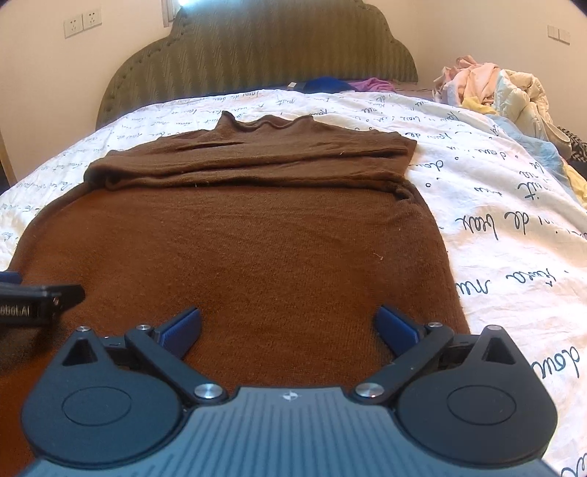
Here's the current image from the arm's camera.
**Question:** Where in the image can you see a green headboard?
**Answer:** (257, 51)

**Question:** Does this frame include the bed?
**Answer:** Yes

**Question:** How far away does the brown sweater located at (250, 235) sit from the point where this was shot? Answer in cm.
**Answer:** 19.3

